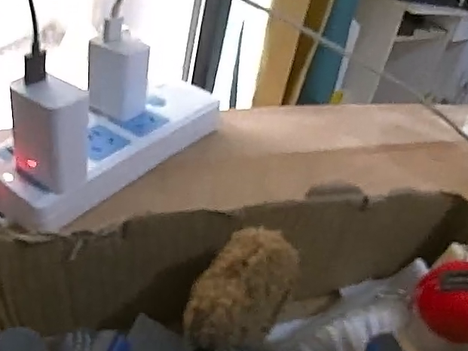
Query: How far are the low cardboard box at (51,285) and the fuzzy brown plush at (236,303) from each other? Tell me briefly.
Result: About 8.0 centimeters, straight-line.
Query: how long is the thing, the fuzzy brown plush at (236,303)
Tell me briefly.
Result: 5.3 centimeters, roughly.
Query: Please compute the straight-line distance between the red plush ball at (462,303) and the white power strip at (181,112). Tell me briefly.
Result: About 24.2 centimeters, straight-line.
